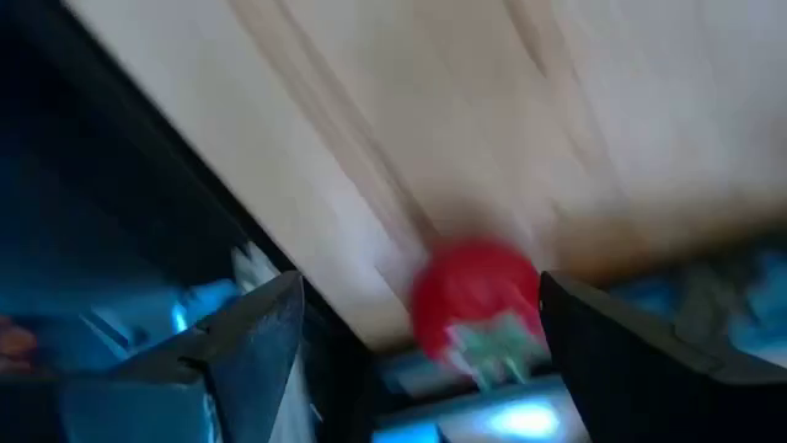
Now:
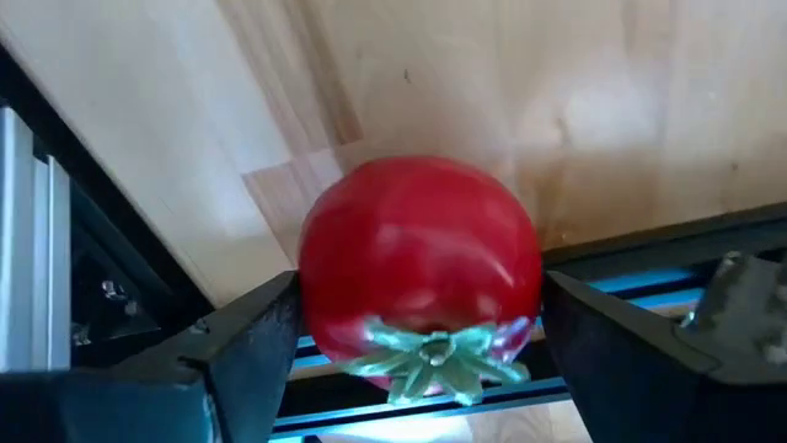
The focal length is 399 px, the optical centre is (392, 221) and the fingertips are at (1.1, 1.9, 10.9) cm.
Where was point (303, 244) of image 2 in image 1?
[410, 299]
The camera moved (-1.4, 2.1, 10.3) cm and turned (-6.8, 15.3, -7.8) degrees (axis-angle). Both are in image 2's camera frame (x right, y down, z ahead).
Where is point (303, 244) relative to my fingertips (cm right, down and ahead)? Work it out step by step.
Match in image 1: (410, 299)
Lens distortion: small
Corrected for the turn = (410, 299) rotated by (6.8, -15.3, 7.8) degrees = (295, 246)
Parallax in x = 295 - 303 = -8 px, too small to triangulate
Depth ≈ 10.2 cm
Right of the camera = (x - centre x) · depth / focal length = (303 - 392) · 10.2 / 399 = -2.3 cm
Down from the camera = (y - centre y) · depth / focal length = (244 - 221) · 10.2 / 399 = 0.6 cm
Offset = (right, down, depth) - fingertips = (-2.3, 0.6, 10.2) - (1.1, 1.9, 10.9) = (-3.4, -1.3, -0.7) cm
Between the fingers? maybe
